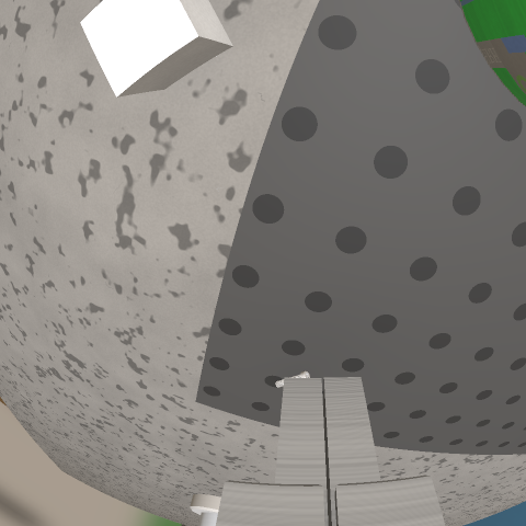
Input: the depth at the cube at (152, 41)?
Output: about 4.5 cm
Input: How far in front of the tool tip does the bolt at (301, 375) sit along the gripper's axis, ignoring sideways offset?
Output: about 1.8 cm
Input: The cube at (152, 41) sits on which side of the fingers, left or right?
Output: left
